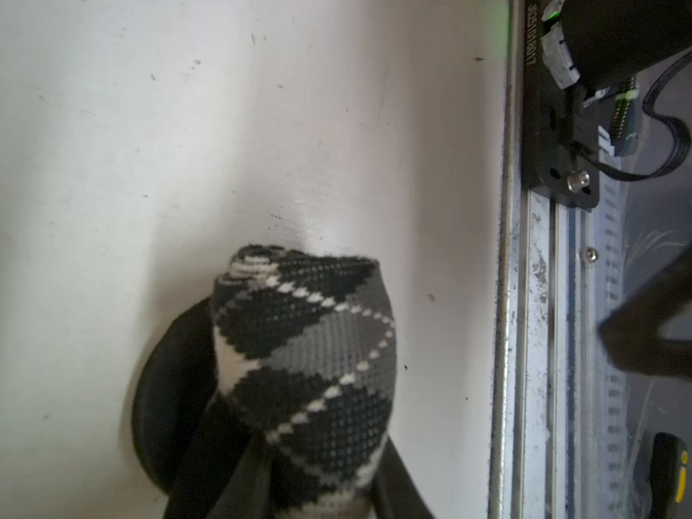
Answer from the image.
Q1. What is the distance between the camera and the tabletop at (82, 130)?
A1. The camera is 9 centimeters from the tabletop at (82, 130).

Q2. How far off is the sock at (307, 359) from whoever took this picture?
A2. It's roughly 7 centimeters from the lens.

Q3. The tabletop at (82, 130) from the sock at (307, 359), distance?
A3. Just about 10 centimeters.

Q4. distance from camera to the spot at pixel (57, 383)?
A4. Somewhere near 8 centimeters.

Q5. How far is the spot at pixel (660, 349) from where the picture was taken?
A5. Close to 10 centimeters.

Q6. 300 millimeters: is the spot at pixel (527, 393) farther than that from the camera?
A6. No

